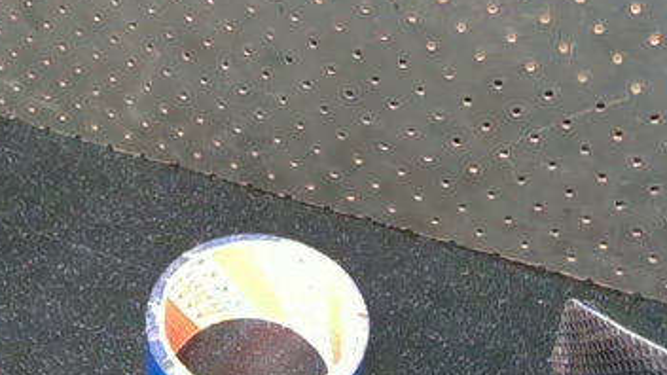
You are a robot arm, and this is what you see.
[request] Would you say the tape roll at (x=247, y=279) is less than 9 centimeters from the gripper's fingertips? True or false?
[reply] False.
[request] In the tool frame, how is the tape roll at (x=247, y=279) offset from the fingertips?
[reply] Left 1.4 centimeters, then down 13.0 centimeters, then forward 14.9 centimeters.
